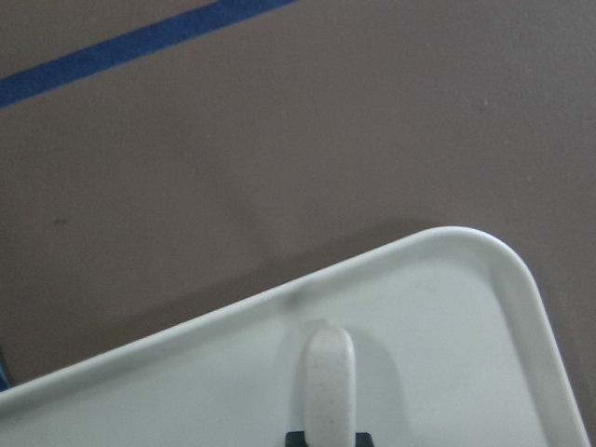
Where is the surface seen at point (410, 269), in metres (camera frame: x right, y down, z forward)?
(0.042, 0.016, 0.162)

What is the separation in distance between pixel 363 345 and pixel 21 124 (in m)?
0.15

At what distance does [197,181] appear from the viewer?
161mm

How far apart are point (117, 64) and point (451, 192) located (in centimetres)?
13.4

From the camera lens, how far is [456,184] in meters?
0.17

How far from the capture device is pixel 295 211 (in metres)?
0.16

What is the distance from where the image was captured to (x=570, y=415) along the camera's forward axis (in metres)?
0.17

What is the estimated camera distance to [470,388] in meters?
0.17

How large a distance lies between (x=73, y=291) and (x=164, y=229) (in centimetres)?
4.0

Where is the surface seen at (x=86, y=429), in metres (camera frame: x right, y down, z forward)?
(-0.077, 0.074, 0.156)

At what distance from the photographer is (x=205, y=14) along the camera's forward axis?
0.528 feet

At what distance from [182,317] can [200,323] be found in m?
0.01

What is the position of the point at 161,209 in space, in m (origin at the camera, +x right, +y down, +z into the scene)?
(-0.050, -0.006, 0.160)

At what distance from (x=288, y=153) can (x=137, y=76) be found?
62 mm

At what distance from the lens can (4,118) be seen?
15.6cm

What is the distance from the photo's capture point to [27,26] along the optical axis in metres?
0.16

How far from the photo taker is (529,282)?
159mm

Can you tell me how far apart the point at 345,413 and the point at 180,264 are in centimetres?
7.8
